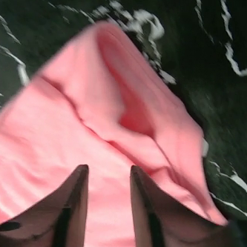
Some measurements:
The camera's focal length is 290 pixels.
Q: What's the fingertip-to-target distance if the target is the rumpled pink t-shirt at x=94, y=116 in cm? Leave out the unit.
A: 4.6
